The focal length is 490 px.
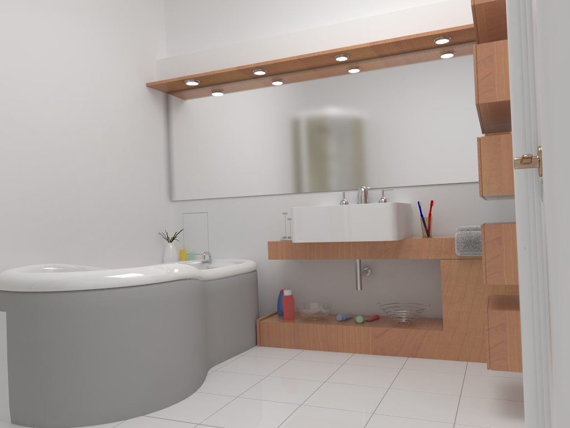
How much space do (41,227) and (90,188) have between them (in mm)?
459

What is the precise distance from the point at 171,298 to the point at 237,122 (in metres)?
1.85

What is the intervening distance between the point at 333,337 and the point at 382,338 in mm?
310

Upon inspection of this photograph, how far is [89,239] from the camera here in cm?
324

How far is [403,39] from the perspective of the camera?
9.97 ft

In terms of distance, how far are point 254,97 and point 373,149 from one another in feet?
3.33

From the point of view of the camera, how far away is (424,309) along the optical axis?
9.87 feet

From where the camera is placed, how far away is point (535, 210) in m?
1.12

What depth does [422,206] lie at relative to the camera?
3261 mm

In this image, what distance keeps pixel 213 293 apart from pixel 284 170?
1.14 m

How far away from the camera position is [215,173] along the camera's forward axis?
388 centimetres

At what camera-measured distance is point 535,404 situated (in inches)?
45.8

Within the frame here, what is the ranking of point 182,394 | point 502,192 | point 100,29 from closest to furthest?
point 502,192
point 182,394
point 100,29

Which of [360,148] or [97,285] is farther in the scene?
[360,148]

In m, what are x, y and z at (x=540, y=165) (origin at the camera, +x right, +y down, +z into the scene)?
(0.53, -0.10, 1.02)

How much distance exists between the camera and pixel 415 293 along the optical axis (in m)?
3.28

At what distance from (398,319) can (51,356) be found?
76.0 inches

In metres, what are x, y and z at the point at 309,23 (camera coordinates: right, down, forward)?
(0.18, -1.38, 3.57)

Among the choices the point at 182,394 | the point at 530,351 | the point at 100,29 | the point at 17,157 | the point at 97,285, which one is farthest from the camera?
the point at 100,29

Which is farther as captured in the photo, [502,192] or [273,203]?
[273,203]

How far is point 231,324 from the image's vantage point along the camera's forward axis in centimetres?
310

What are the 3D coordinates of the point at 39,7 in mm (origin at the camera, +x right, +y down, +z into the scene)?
(-1467, -1234, 2953)

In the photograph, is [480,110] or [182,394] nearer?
[480,110]
